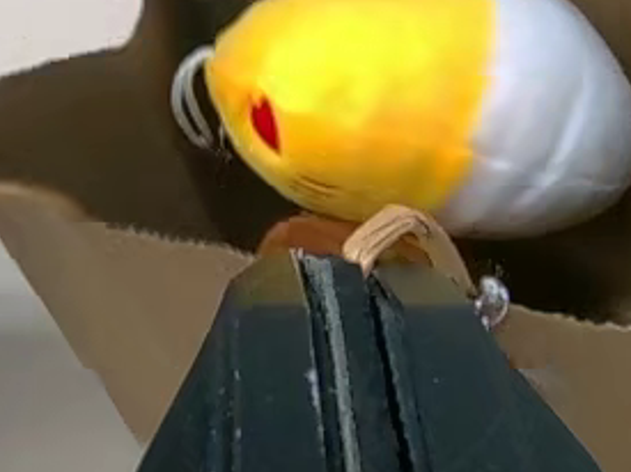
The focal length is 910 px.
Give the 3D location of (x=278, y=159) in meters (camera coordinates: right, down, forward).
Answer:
(-0.008, -0.017, 0.201)

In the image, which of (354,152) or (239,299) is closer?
(239,299)

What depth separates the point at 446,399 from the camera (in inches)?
2.71

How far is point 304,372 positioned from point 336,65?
132 millimetres

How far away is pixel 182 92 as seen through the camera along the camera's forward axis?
0.246 m

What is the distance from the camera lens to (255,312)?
0.076m

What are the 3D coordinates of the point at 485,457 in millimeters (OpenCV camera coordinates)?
(12, 15, 65)

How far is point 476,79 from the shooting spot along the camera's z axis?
7.60 inches

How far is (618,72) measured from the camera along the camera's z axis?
0.210 metres

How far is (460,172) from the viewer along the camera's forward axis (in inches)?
7.73

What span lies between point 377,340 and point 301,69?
0.127m

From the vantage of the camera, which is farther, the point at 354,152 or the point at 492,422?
the point at 354,152

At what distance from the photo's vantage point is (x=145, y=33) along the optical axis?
0.786 feet

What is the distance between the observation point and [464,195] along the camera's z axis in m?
0.199

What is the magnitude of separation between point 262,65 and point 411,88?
0.107 ft

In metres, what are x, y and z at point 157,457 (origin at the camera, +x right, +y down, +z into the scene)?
(-0.012, 0.016, 0.066)

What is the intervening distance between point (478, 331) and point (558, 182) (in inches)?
5.18

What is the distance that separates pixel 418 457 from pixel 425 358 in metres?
0.010

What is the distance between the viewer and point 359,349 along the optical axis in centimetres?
7.3
